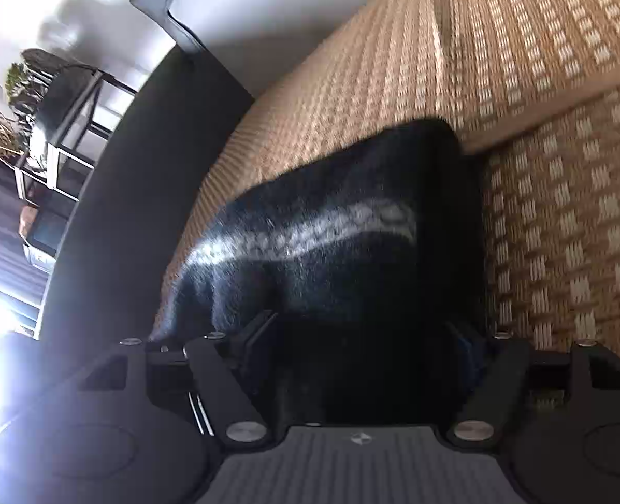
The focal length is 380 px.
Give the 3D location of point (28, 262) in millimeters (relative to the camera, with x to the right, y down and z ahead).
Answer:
(-1365, 75, 1514)

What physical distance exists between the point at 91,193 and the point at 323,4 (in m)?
0.557

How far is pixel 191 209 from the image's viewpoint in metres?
0.749

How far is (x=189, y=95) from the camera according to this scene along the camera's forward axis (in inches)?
30.97

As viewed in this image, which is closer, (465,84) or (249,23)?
(465,84)

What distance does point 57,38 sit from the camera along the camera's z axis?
89.8cm

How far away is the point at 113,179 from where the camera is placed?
0.684 meters

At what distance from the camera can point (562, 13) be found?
0.199 metres

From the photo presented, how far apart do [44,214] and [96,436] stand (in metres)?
1.671

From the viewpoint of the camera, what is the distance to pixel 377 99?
344 mm

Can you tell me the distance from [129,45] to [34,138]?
391mm

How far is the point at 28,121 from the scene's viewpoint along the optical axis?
957mm

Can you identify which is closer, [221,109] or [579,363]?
[579,363]

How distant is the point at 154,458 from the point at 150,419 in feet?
0.034

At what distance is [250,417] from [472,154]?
0.681 ft

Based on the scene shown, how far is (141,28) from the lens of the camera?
837 millimetres

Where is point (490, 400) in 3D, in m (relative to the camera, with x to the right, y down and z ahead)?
(0.033, 0.028, 0.063)

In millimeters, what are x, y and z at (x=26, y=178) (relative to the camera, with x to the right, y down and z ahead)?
(-1107, -254, 1189)

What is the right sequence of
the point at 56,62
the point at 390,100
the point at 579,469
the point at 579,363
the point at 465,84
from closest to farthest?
the point at 579,469 < the point at 579,363 < the point at 465,84 < the point at 390,100 < the point at 56,62

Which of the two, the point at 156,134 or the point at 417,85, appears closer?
the point at 417,85

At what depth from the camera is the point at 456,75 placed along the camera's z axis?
0.875ft

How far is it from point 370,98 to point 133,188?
0.530 meters

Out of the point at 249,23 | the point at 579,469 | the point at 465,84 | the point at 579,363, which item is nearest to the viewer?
the point at 579,469
